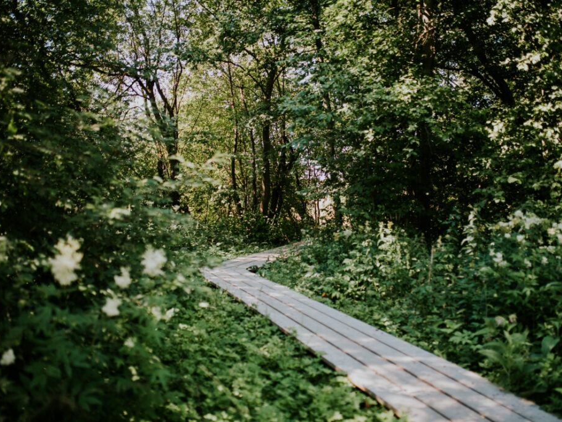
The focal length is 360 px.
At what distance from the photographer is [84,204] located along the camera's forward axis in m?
3.07

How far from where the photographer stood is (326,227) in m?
8.74

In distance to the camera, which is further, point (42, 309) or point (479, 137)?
point (479, 137)

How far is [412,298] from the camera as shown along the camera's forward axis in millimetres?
4902

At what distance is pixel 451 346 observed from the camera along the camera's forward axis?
3.86m

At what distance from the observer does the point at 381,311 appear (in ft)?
16.3

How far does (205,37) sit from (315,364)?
11.8 m

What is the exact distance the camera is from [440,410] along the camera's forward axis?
281 centimetres

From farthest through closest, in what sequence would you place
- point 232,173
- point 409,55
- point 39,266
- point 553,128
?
point 232,173, point 409,55, point 553,128, point 39,266

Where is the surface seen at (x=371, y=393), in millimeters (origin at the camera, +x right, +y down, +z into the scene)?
(785, 1582, 3093)

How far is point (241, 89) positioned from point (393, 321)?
11475 millimetres

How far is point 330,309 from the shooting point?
4.98 meters

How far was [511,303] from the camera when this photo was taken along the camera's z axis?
4.08m

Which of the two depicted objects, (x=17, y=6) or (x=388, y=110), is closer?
(x=17, y=6)

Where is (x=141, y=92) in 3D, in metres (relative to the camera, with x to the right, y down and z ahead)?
(-4.97, -4.22, 12.63)

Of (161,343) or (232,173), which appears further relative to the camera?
(232,173)

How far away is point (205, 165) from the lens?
10.9 feet

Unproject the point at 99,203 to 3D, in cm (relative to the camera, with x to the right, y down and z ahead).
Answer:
(-138, -6, 269)

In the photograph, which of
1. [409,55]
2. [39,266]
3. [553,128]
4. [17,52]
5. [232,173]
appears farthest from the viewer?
[232,173]

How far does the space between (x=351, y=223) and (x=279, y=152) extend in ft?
18.9

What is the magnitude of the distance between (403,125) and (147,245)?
22.5 ft

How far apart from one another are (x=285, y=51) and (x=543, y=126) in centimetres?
714

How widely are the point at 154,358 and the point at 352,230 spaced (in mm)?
5898
